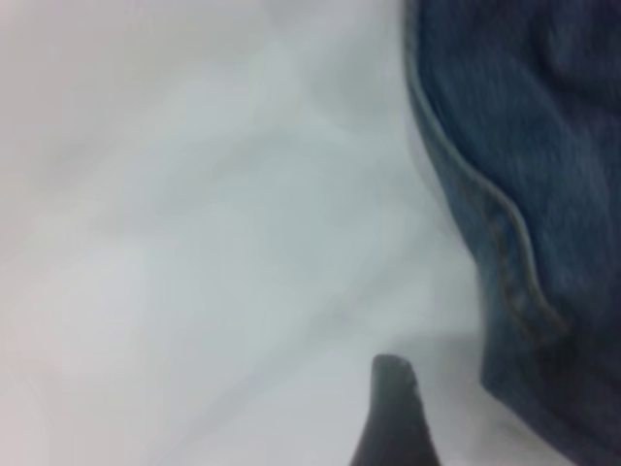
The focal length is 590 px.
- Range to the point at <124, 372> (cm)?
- 19.8 cm
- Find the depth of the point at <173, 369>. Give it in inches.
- 7.7 in
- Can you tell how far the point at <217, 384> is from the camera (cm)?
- 19.2 cm
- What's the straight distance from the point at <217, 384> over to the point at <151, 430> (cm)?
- 2.6 cm
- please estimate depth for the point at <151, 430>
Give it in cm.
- 19.2 cm
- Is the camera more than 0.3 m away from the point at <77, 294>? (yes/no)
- No
